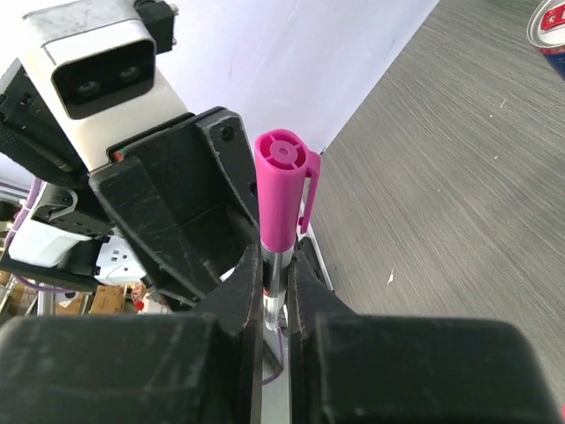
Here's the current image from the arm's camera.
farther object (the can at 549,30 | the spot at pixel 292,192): The can at 549,30.
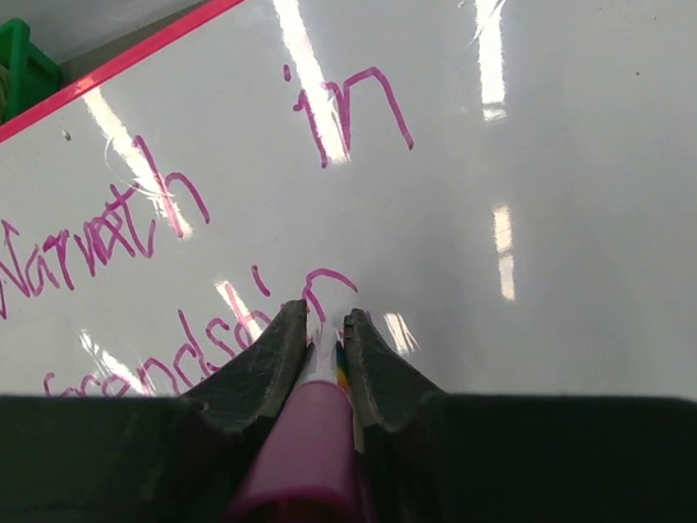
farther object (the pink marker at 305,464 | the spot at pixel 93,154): The spot at pixel 93,154.
